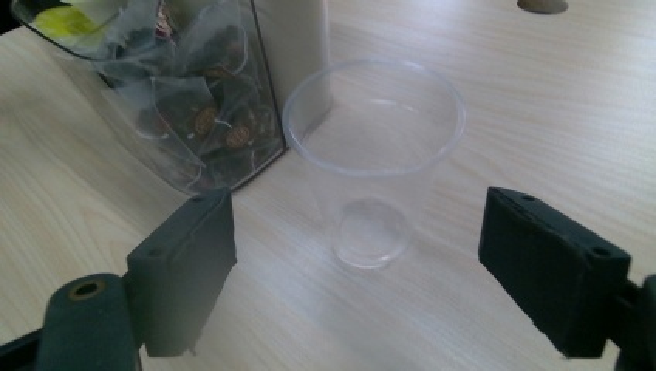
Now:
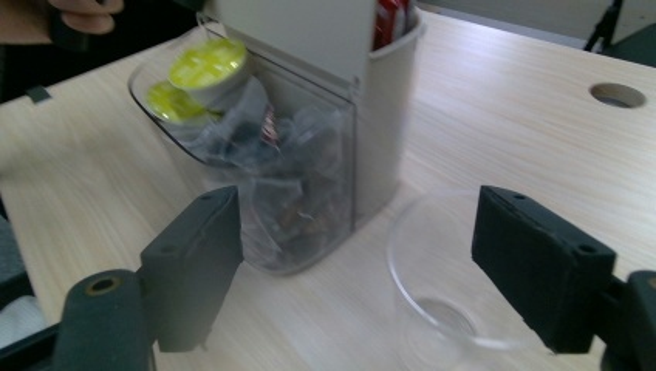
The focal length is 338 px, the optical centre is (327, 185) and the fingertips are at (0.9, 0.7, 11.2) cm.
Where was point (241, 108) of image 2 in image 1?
[130, 7]
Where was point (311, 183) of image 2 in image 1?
[224, 87]
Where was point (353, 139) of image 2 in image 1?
[259, 35]
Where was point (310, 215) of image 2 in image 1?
[227, 122]
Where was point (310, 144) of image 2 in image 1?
[208, 36]
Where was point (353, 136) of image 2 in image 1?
[258, 31]
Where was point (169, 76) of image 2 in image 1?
out of view
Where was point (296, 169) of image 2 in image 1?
[198, 65]
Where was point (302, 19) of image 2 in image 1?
out of view
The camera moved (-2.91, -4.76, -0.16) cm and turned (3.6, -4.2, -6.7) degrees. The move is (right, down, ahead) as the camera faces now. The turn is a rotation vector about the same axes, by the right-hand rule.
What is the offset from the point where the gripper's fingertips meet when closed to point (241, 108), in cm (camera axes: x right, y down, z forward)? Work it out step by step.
In image 1: (130, 7)
Lens distortion: small
Corrected for the turn = (130, 7) rotated by (-3.6, 4.2, 6.7) degrees = (186, 20)
Shift in y = 20 − 108 = -88 px
Pixels from centre = 20 − 185 = -165 px
Depth = (focal length × move down − pixels from centre × move ahead) ÷ shift = (338 × (-4.76) − (-165) × (-0.16)) ÷ (-88) = (-1608.88 − 26.4) ÷ (-88) = -1635.28 ÷ (-88) = 18.6 cm
Right of the camera = (x − centre x) × depth ÷ focal length = (241 − 327) × 18.6 ÷ 338 = -4.7 cm
Down from the camera = (y − centre y) × depth ÷ focal length = (108 − 185) × 18.6 ÷ 338 = -4.2 cm
Offset = (right, down, depth) − fingertips = (-4.7, -4.2, 18.6) − (0.9, 0.7, 11.2) = (-5.6, -4.9, 7.4) cm
Would closing now pinch that exact spot? no
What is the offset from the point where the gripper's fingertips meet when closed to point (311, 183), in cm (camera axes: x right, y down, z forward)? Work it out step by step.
In image 1: (224, 87)
Lens distortion: small
Corrected for the turn = (224, 87) rotated by (-3.6, 4.2, 6.7) degrees = (262, 102)
Shift in y = 102 − 183 = -81 px
Pixels from centre = 102 − 185 = -83 px
Depth = (focal length × move down − pixels from centre × move ahead) ÷ shift = (338 × (-4.76) − (-83) × (-0.16)) ÷ (-81) = (-1608.88 − 13.28) ÷ (-81) = -1622.16 ÷ (-81) = 20.0 cm
Right of the camera = (x − centre x) × depth ÷ focal length = (311 − 327) × 20.0 ÷ 338 = -0.9 cm
Down from the camera = (y − centre y) × depth ÷ focal length = (183 − 185) × 20.0 ÷ 338 = -0.1 cm
Offset = (right, down, depth) − fingertips = (-0.9, -0.1, 20.0) − (0.9, 0.7, 11.2) = (-1.8, -0.8, 8.8) cm
Would closing now pinch that exact spot? no
